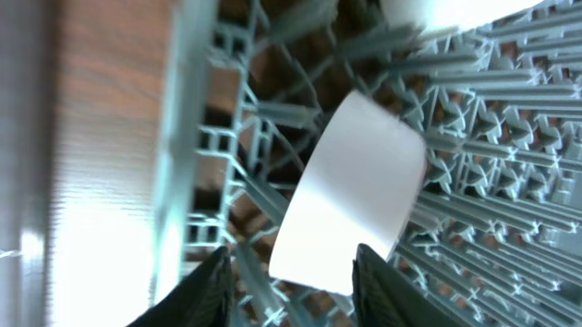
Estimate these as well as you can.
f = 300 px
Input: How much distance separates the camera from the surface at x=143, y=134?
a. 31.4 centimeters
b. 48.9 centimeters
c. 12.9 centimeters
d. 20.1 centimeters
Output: d.
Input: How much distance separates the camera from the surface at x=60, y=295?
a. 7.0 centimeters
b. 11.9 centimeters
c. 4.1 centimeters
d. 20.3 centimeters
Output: d.
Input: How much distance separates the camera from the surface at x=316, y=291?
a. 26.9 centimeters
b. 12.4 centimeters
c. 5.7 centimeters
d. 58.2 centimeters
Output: a.
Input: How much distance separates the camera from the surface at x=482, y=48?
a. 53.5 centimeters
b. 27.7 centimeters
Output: b.
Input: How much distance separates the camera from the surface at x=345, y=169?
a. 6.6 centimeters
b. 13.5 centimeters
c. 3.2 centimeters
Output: b.
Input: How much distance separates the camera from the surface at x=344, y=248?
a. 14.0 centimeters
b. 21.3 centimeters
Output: a.
